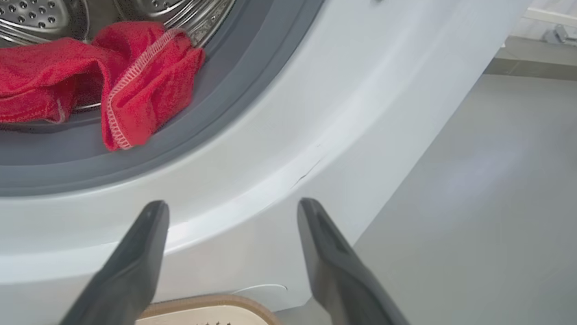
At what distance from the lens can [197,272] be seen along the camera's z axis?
12.34 inches

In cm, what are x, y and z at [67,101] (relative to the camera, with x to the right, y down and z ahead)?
(-15.1, -4.2, 21.0)

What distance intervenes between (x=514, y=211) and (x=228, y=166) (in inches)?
35.07

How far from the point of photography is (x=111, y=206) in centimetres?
23.5

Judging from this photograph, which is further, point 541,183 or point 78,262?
point 541,183

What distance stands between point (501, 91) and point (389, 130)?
148.0 centimetres

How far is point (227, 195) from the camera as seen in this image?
271mm

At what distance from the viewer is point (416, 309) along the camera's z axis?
0.596 meters

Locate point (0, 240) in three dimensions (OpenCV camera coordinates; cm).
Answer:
(-21.4, 5.8, 21.2)

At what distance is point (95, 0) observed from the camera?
1.447 ft

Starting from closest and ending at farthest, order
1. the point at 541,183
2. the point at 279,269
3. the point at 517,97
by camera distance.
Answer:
the point at 279,269
the point at 541,183
the point at 517,97

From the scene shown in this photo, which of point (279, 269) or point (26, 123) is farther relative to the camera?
point (279, 269)

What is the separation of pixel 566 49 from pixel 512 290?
1780 millimetres

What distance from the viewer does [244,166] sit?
0.259 m

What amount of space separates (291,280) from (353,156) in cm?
21.6

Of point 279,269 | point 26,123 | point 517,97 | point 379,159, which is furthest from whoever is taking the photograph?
point 517,97

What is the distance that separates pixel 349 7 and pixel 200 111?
0.106 metres

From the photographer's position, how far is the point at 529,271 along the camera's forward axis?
752 mm

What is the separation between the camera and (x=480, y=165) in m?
1.020

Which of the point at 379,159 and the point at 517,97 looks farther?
the point at 517,97

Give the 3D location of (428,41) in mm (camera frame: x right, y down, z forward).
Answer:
(85, -73, 221)

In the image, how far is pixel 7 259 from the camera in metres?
0.222

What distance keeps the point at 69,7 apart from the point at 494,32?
1.635 feet
